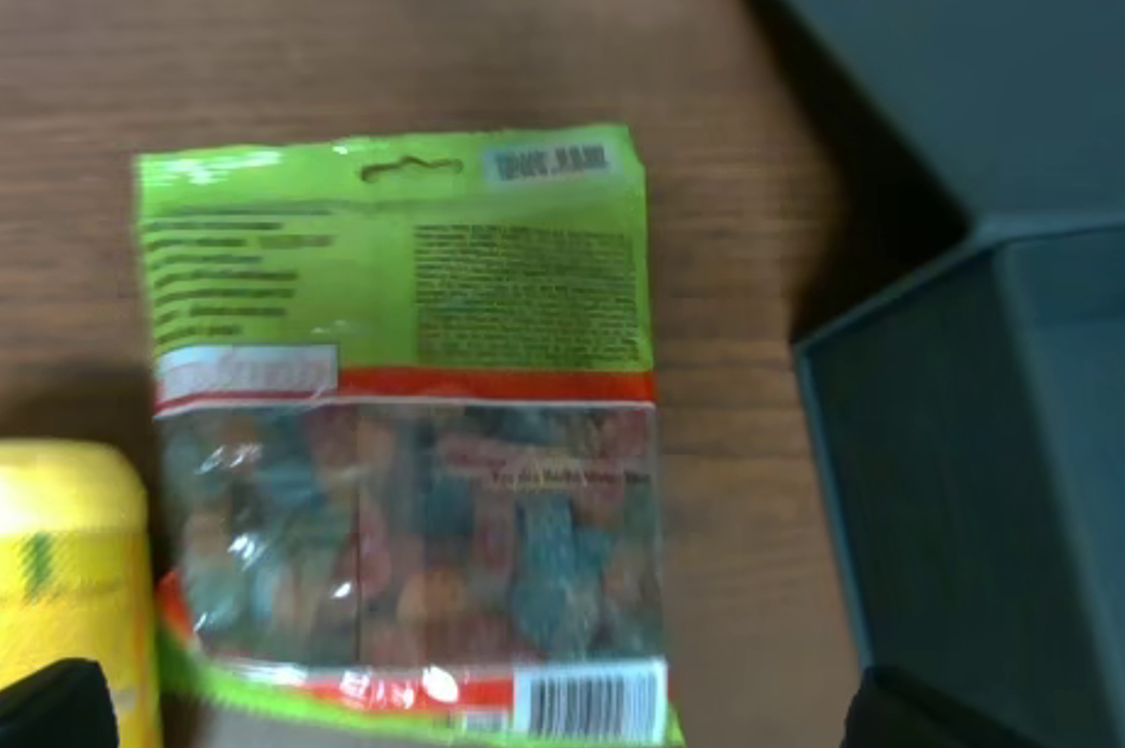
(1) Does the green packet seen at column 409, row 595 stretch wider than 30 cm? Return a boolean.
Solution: False
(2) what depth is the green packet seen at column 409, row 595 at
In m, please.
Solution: 0.188
